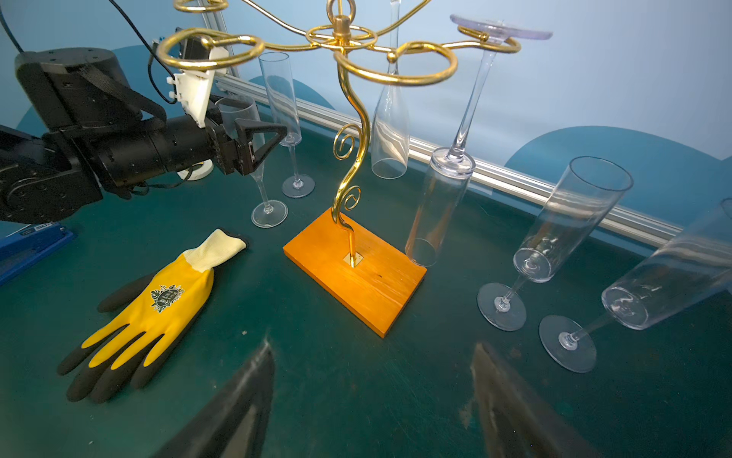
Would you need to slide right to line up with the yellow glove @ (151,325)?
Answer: no
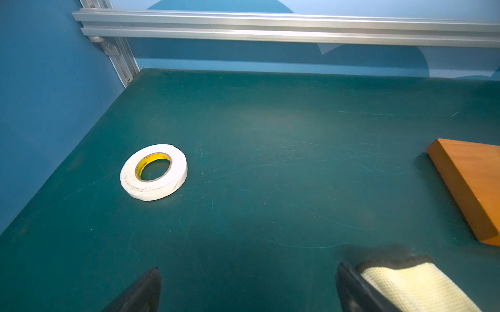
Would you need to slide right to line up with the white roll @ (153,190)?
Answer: no
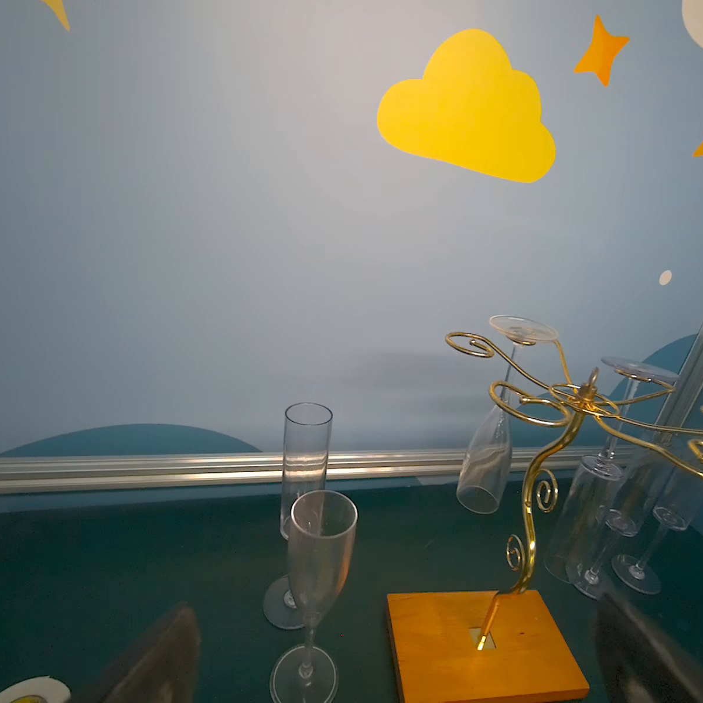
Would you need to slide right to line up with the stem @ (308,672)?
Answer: no
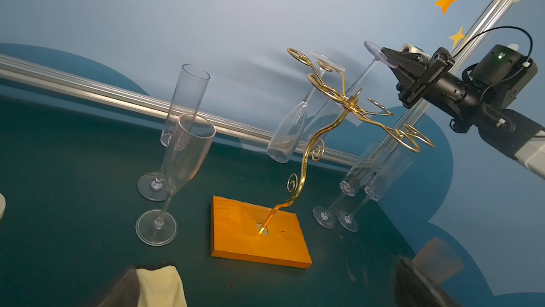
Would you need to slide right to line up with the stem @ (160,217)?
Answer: no
